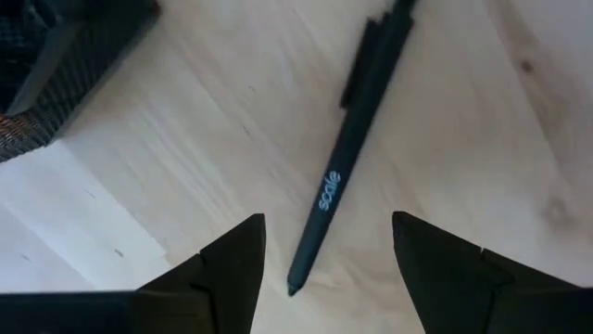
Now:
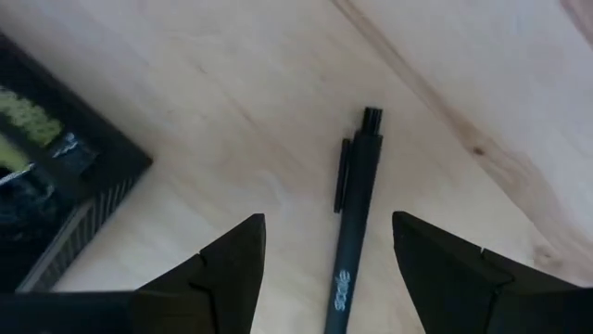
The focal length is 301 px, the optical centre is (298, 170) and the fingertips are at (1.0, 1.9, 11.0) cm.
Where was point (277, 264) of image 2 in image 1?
[269, 153]
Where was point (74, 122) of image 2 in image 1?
out of view
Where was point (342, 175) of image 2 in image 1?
[357, 66]
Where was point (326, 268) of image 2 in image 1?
[318, 169]
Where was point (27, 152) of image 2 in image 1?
out of view
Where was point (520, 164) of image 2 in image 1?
[572, 93]
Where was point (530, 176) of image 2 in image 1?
[578, 112]
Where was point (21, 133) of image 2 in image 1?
out of view
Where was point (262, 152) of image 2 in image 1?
[275, 22]
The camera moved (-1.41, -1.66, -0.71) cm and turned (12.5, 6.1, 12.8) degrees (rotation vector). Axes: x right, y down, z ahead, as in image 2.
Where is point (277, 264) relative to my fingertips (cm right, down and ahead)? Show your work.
Same point in image 1: (269, 153)
Lens distortion: small
Without the rotation = (269, 153) rotated by (-12.5, -6.1, -12.8) degrees = (240, 230)
Disparity in x = 240 − 277 = -37 px
Pixels from centre = 240 − 298 = -58 px
Depth = (focal length × move right − pixels from centre × move ahead) ÷ disparity = (301 × (-1.41) − (-58) × (-0.71)) ÷ (-37) = (-424.41 − 41.18) ÷ (-37) = -465.59 ÷ (-37) = 12.6 cm
Right of the camera = (x − centre x) × depth ÷ focal length = (277 − 298) × 12.6 ÷ 301 = -0.9 cm
Down from the camera = (y − centre y) × depth ÷ focal length = (264 − 170) × 12.6 ÷ 301 = 3.9 cm
Offset = (right, down, depth) − fingertips = (-0.9, 3.9, 12.6) − (1.0, 1.9, 11.0) = (-1.9, 2.0, 1.6) cm
Between the fingers? no
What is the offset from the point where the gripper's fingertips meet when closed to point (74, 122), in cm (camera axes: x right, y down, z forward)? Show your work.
Same point in image 1: out of view, so can't triangulate
Depth ≈ 10.6 cm
Right of the camera = (x − centre x) × depth ÷ focal length = (74 − 298) × 10.6 ÷ 301 = -7.9 cm
Down from the camera = (y − centre y) × depth ÷ focal length = (122 − 170) × 10.6 ÷ 301 = -1.7 cm
Offset = (right, down, depth) − fingertips = (-7.9, -1.7, 10.6) − (1.0, 1.9, 11.0) = (-8.9, -3.6, -0.4) cm
Between the fingers? no
